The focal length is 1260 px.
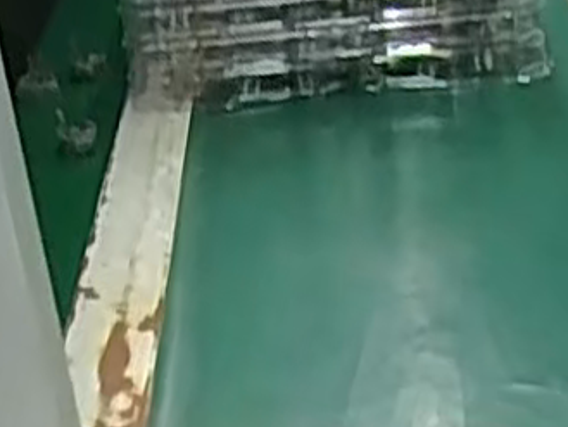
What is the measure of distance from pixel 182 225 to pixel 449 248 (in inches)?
5.95

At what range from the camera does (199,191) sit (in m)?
0.75

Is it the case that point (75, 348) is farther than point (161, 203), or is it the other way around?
point (161, 203)

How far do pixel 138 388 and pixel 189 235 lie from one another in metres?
0.13

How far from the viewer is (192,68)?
2.772ft

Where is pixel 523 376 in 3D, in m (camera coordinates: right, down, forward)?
(0.108, 0.073, 0.567)

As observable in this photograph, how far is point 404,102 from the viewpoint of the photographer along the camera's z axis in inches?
33.59

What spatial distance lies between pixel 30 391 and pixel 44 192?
0.38 m

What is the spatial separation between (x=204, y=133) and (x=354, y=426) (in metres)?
0.31

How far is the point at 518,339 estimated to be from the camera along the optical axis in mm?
584

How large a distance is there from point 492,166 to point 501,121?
49 millimetres

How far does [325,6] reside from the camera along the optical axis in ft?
2.70

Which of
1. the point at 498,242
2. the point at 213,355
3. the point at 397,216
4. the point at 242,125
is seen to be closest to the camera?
the point at 213,355

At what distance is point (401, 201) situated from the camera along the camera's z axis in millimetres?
775

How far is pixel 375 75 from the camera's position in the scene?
0.86m

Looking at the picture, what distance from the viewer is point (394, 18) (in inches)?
32.89

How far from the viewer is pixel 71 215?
860 mm

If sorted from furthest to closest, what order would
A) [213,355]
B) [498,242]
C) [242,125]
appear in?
1. [242,125]
2. [498,242]
3. [213,355]

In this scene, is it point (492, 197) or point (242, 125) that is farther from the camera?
point (242, 125)

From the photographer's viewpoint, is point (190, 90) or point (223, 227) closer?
point (223, 227)

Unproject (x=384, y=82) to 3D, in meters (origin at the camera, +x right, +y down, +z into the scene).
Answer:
(0.069, -0.090, 0.860)

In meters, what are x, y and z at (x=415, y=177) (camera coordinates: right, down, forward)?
(0.083, -0.023, 0.790)

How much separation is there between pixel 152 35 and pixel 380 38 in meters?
0.15
